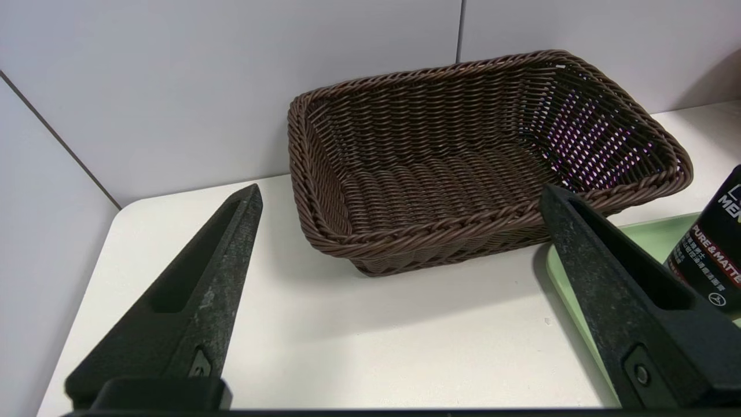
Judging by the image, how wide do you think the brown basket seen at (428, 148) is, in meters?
0.188 m
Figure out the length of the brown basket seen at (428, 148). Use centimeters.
29.8 cm
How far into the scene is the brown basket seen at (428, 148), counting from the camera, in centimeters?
42.0 cm
